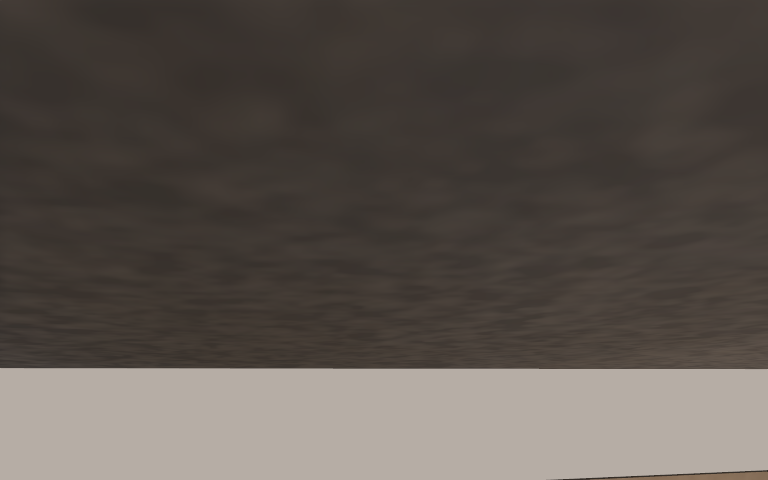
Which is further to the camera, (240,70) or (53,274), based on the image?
(53,274)

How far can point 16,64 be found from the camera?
28.0cm

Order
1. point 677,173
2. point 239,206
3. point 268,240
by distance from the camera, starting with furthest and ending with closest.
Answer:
point 268,240, point 239,206, point 677,173

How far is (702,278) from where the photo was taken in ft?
2.39

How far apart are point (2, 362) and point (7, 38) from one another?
1.36 metres

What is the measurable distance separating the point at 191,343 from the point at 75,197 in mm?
768

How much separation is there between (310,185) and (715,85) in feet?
0.79

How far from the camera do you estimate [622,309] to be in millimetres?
913

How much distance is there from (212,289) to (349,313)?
228mm

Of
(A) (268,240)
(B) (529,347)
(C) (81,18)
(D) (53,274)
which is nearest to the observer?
(C) (81,18)

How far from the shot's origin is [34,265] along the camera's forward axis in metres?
0.61

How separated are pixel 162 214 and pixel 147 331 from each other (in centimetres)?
60.1

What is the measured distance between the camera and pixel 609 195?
1.499ft

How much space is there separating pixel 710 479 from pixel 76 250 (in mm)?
1909

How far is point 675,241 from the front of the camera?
1.892 feet

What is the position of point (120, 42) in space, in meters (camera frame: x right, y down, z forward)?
(-0.108, -0.081, 0.266)

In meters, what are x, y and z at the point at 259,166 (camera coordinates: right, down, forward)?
(-0.076, -0.045, 0.394)

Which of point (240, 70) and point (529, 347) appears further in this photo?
point (529, 347)

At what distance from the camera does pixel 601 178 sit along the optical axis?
42.5 cm

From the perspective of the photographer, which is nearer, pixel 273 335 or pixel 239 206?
pixel 239 206

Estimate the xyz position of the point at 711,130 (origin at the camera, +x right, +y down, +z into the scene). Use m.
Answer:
(0.181, -0.061, 0.359)

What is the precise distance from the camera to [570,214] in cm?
49.6

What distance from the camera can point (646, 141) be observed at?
1.217 feet
